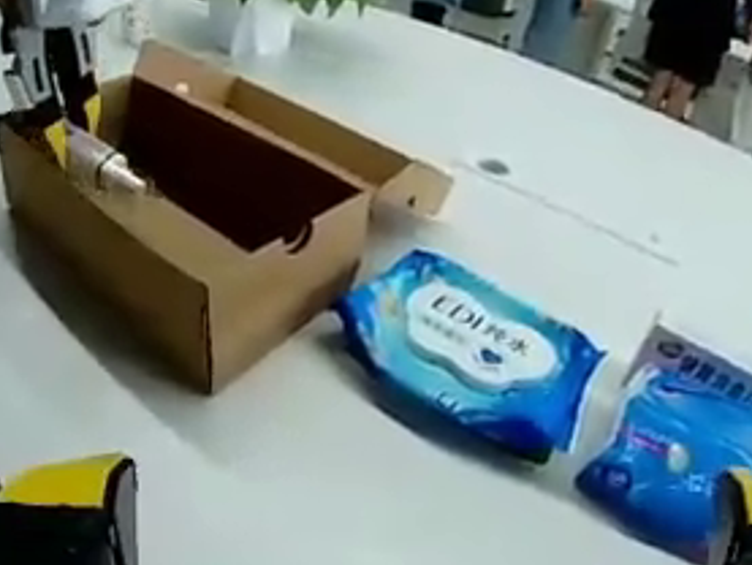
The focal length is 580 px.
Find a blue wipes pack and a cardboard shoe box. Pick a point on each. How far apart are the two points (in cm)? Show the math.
Blue wipes pack: pixel (441, 338), depth ≈ 37.2 cm
Cardboard shoe box: pixel (259, 278), depth ≈ 32.1 cm
Offset in the image plane ≈ 11.6 cm
Depth offset = 37.2 - 32.1 = 5.1 cm
Distance = √(offset in the image plane² + depth offset²) = √(11.6² + 5.1²) = 12.7 cm
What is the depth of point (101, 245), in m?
0.328
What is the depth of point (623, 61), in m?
3.193
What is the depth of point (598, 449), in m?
0.355
